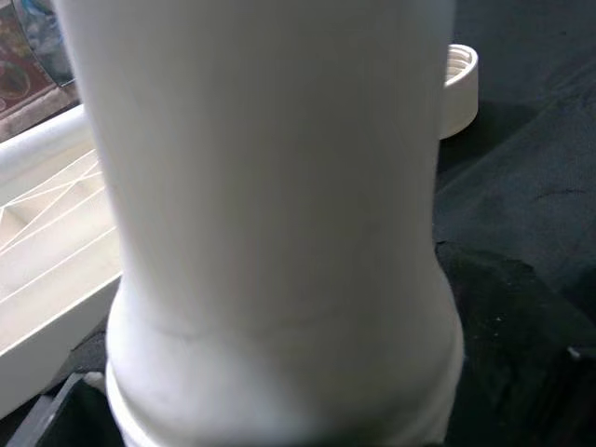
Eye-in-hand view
1. am i right that the spot at pixel (386, 273) is further from camera than the spot at pixel (563, 223)
(Y/N)
N
2. Quick one: depth of the spot at pixel (111, 406)?
about 6.5 cm
3. i need the depth for the spot at pixel (544, 238)
about 13.8 cm
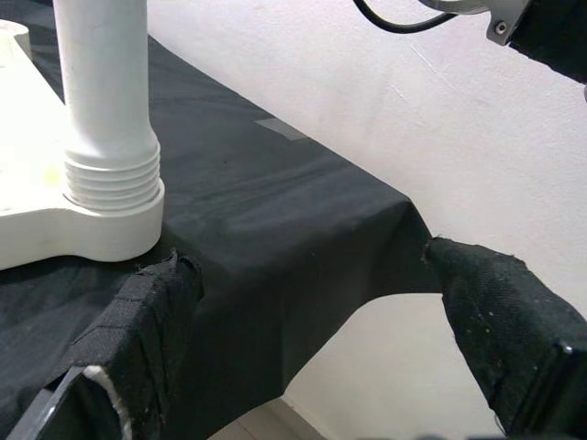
4. am i right that the spot at pixel (61, 304) is further from camera than the spot at pixel (39, 367)
(Y/N)
Y
5. Quick one: depth of the spot at pixel (395, 137)?
about 48.4 cm
6. i need the depth for the spot at pixel (246, 336)
about 23.6 cm
